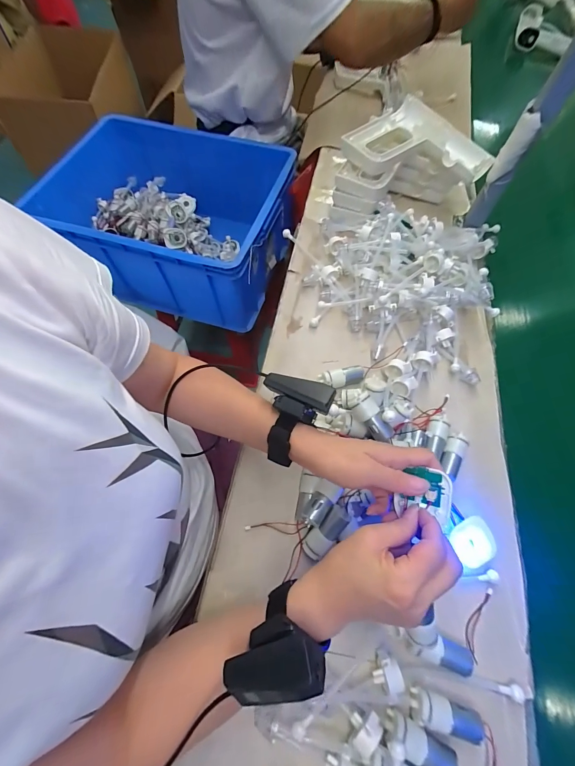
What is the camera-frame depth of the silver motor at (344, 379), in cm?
45.9
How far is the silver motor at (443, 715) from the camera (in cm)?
29.9
